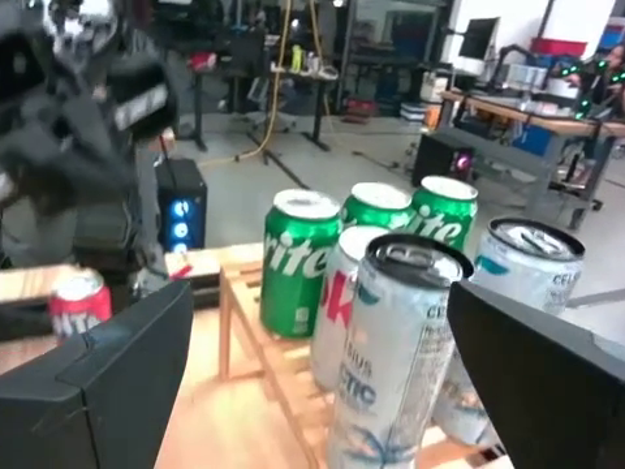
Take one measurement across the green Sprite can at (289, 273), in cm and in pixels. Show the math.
Real size ≈ 12.8 cm
Opposite edges: (272, 332), (313, 191)
Apparent size = √((313 − 272)² + (332 − 191)²) = 147 px
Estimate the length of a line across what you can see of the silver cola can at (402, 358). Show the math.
Real size ≈ 5.1 cm
Opposite edges: (346, 345), (444, 369)
Apparent size = √((444 − 346)² + (369 − 345)²) = 101 px
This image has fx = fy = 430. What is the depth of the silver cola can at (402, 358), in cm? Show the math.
Depth = focal length × real size / apparent size = 430 × 5.1 / 101 = 21.7 cm
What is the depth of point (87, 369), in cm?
6.3
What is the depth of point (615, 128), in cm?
287.8
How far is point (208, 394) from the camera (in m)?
0.53
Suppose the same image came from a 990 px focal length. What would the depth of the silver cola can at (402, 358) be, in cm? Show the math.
Depth = focal length × real size / apparent size = 990 × 5.1 / 101 = 50.0 cm
